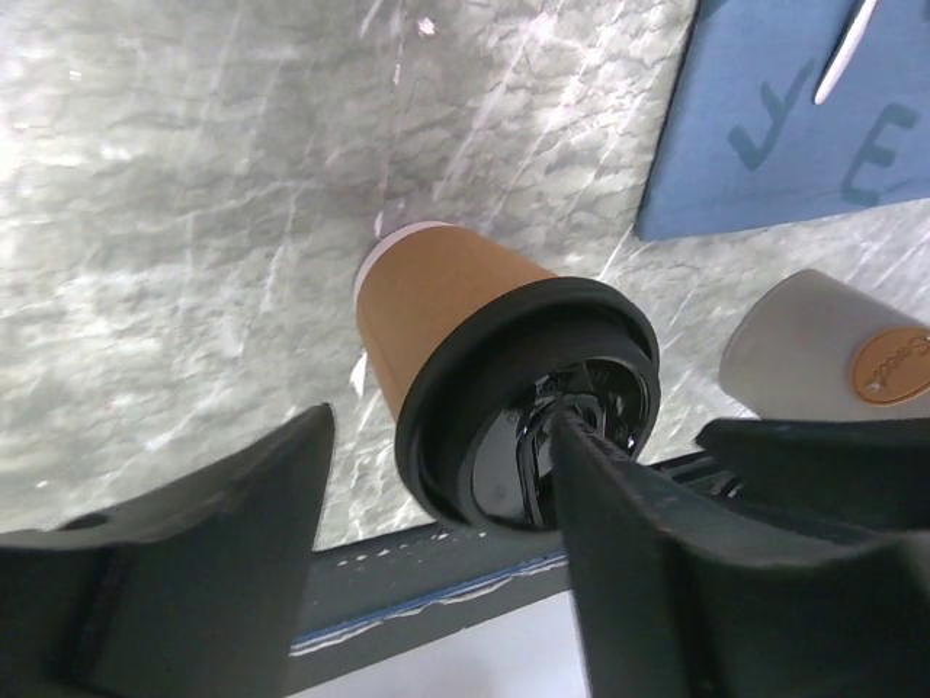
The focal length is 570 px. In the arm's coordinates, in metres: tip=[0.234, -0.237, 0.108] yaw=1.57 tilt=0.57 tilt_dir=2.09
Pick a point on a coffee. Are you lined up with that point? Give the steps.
Coffee: pixel (480, 364)
Going straight down, the gripper lands at: (429, 405)
Gap right in the picture: about 0.014 m
Gap up in the picture: about 0.011 m
Picture right, in the arm's axes = (cos(yaw), sin(yaw)) = (cos(1.57), sin(1.57)) = (0.001, 1.000)
Picture up, in the arm's axes = (-sin(yaw), cos(yaw)) = (-1.000, 0.001)
Move = gap right * picture right + gap up * picture up = 0.014 * (0.001, 1.000) + 0.011 * (-1.000, 0.001) = (-0.011, 0.014) m
New position = tip + move = (0.234, -0.237) + (-0.011, 0.014) = (0.223, -0.223) m
Length of the move = sqrt((-0.011)^2 + 0.014^2) = 0.018 m
Lined up (within 0.02 m)? 0.018 < 0.02, so yes
